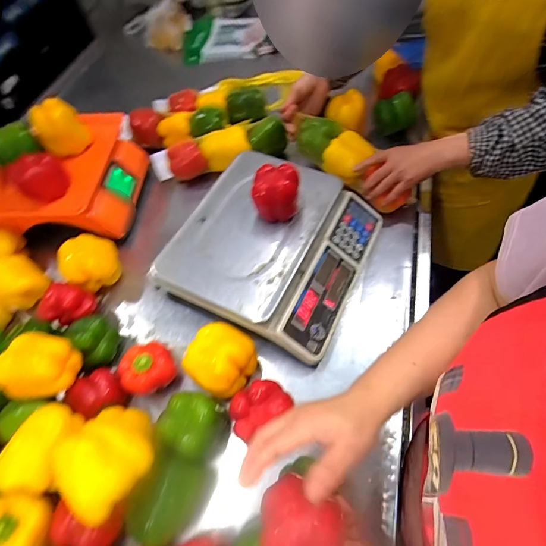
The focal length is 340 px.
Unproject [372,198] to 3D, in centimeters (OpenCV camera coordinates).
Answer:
(20.0, -14.8, 68.3)

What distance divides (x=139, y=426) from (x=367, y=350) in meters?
0.368

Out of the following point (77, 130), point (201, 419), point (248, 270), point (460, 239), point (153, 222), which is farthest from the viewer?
point (460, 239)

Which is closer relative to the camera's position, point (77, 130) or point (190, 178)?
point (77, 130)

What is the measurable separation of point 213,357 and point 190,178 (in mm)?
441

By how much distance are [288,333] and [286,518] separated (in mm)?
263

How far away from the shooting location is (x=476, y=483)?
0.220 metres

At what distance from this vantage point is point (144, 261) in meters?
0.713

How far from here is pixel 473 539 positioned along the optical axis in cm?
21.0

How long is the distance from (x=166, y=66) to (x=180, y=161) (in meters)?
0.466

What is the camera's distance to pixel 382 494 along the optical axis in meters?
0.468

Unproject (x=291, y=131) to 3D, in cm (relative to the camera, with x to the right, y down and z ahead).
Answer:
(3.7, -28.9, 69.7)

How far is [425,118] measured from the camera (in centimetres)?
74.6

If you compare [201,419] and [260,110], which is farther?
[260,110]

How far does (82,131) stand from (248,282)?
1.518ft

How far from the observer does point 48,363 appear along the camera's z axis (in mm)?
464

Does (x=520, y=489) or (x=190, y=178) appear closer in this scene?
(x=520, y=489)

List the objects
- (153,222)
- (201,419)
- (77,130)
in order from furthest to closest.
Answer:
(153,222) → (77,130) → (201,419)

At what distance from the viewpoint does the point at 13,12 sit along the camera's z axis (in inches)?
36.81

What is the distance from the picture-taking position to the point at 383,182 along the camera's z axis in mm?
656

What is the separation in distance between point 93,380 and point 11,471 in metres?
0.138

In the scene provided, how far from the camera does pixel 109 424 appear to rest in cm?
40.8

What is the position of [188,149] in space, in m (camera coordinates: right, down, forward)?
(-0.177, -0.259, 0.716)
